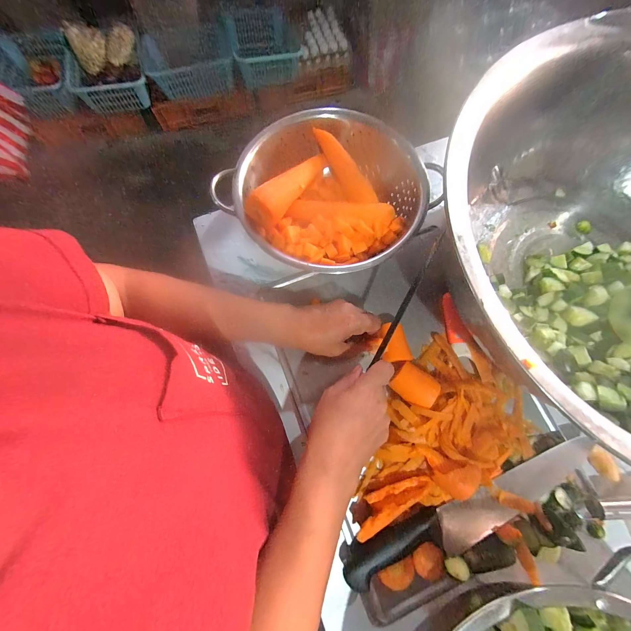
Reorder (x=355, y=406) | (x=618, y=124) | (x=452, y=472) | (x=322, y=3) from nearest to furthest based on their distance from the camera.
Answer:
(x=355, y=406) → (x=452, y=472) → (x=618, y=124) → (x=322, y=3)

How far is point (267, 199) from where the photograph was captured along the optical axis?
1.116 ft

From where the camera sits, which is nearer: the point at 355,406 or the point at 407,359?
the point at 355,406

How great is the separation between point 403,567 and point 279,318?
0.339 meters

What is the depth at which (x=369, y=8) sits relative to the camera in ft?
4.302

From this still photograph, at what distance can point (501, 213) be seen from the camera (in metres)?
0.466

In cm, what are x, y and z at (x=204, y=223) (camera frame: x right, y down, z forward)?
(-19.1, -15.7, 45.5)

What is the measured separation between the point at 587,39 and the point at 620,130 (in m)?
0.161

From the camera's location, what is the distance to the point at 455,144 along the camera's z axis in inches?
11.08

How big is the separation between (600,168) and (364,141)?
407 millimetres

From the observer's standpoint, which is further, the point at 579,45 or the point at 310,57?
the point at 310,57

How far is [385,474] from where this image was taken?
0.351 m

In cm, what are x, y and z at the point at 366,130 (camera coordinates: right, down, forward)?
(8.1, -29.2, 42.1)

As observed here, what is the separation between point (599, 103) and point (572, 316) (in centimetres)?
31.6

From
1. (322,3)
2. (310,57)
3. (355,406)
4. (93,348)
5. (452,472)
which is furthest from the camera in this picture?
(310,57)

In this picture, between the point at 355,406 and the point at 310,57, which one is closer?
the point at 355,406

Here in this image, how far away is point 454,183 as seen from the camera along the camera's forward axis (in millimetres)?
280

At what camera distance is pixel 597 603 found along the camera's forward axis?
242mm

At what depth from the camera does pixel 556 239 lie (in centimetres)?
45.4

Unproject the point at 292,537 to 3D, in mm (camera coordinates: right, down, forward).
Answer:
(-19, 186, 224)

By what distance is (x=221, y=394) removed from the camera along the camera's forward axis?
0.795ft

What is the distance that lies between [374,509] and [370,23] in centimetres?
190.9

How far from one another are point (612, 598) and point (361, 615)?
0.255 metres
